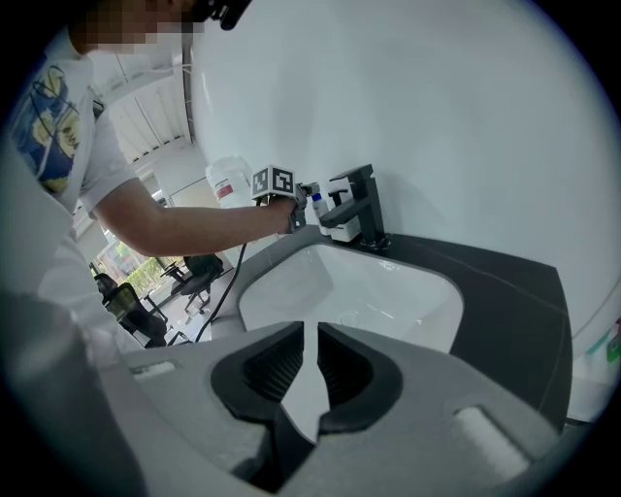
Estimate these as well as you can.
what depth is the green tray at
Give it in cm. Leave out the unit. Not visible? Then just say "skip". skip
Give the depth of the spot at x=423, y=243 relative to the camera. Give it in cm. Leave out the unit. 27.9
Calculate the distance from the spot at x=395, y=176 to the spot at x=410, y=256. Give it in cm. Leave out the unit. 17.7
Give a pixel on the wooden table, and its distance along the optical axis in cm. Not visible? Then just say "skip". skip
